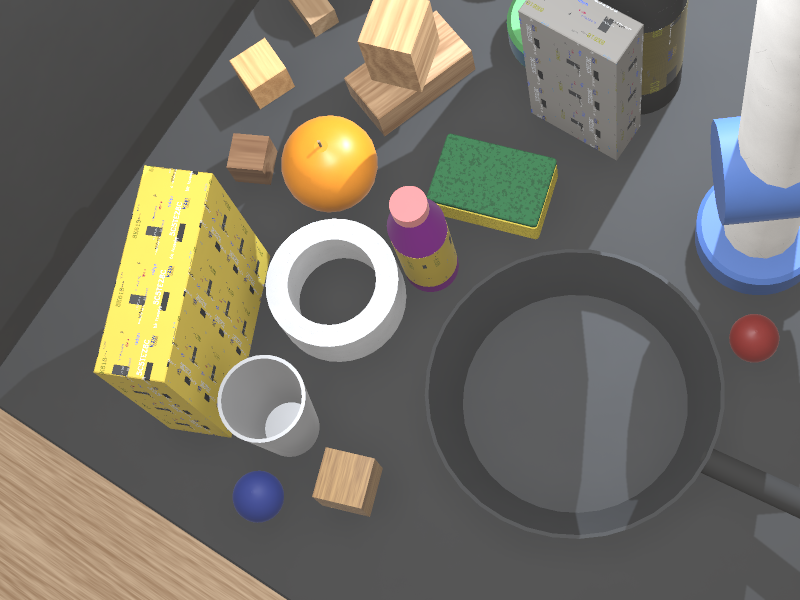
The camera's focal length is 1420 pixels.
<question>Can you tell how far the box at [182, 299] is from the camera? A rough figure will do. Reply in plain English.</question>
<answer>I'd say 3 ft.</answer>
<question>Camera distance of the cup at [268, 406]? A rough figure will do. Reply in plain English.</question>
<answer>Depth: 4 ft.</answer>
<question>How far into the scene is the block at [262, 73], counting from the camera? A rough figure will do. Reply in plain English.</question>
<answer>I'd estimate 4 ft.</answer>
<question>camera to the surface at [157, 127] distance pls
A rough figure will do. Reply in plain English.</question>
<answer>That's 6 ft.</answer>
<question>How far away does the surface at [257, 64] sit from the point where this was shot? A rough figure will do. Reply in plain English.</question>
<answer>Looks like 4 ft.</answer>
<question>Please tell me the depth of the surface at [599, 54] as seen from the camera. A rough figure will do. Reply in plain English.</question>
<answer>The surface at [599, 54] sits about 4 ft away.</answer>
<question>Report the depth value at the surface at [797, 313]. A rough figure will do. Reply in plain English.</question>
<answer>Approximately 4 ft.</answer>
